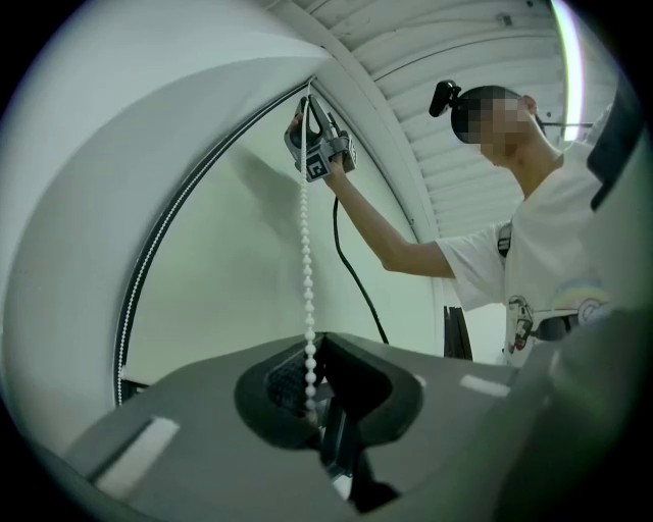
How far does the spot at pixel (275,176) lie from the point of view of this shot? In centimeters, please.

The camera is 35.2 cm from the spot at pixel (275,176).

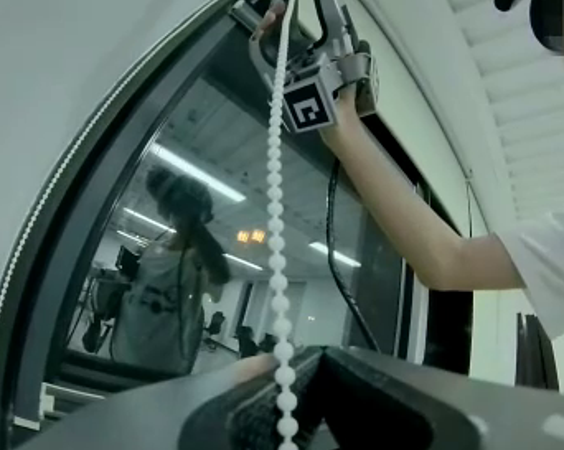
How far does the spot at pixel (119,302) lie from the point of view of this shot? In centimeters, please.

The camera is 29.6 cm from the spot at pixel (119,302).

